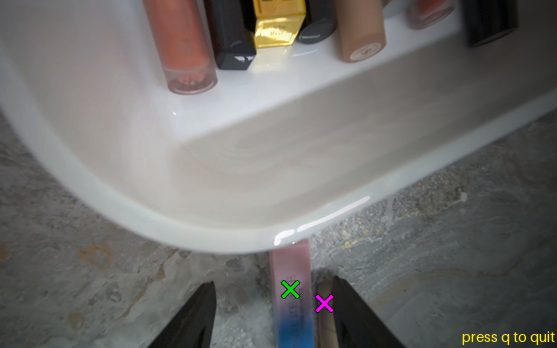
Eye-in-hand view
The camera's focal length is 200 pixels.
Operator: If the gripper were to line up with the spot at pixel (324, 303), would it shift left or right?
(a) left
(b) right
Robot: b
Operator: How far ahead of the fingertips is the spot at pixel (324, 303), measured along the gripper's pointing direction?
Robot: 0.6 cm
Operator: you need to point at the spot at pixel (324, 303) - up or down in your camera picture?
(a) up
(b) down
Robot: b
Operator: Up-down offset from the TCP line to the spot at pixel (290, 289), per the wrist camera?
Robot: down 0.3 cm
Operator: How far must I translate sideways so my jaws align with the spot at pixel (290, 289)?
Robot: right 0.8 cm
